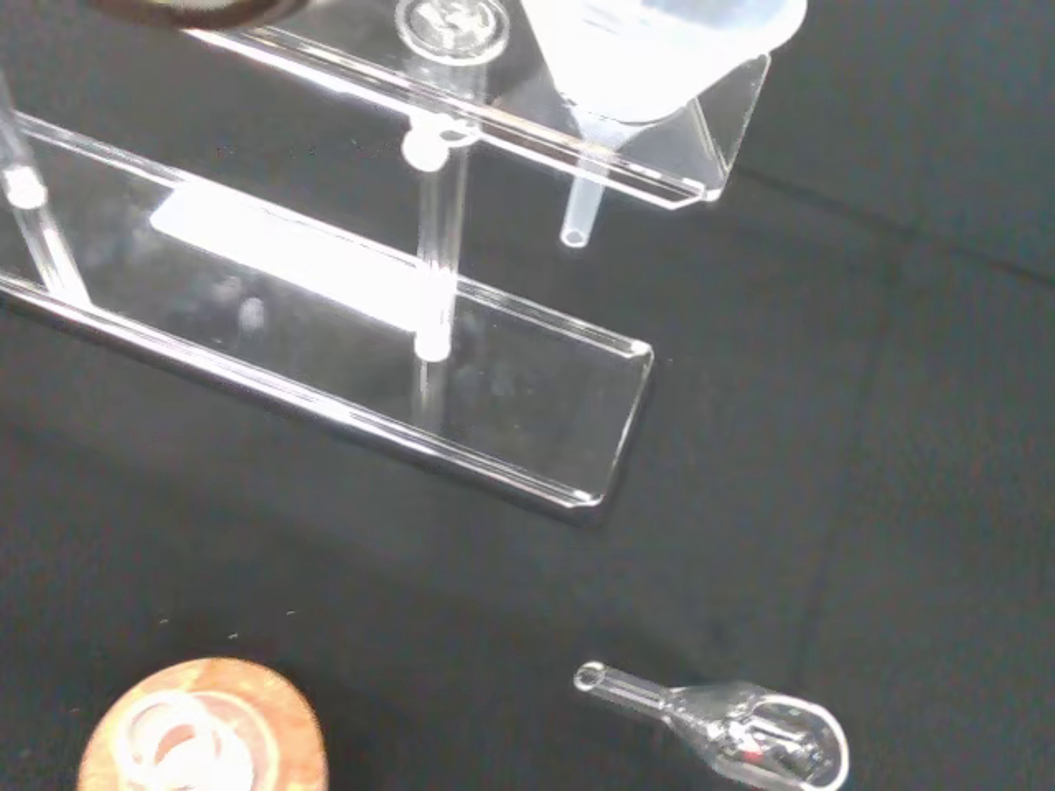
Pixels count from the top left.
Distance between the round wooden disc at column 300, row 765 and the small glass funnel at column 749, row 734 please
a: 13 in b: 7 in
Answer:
b
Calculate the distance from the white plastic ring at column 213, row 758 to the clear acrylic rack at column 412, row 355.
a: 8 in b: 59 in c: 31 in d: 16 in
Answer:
a
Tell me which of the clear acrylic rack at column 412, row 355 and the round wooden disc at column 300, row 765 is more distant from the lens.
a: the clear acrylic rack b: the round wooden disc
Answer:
a
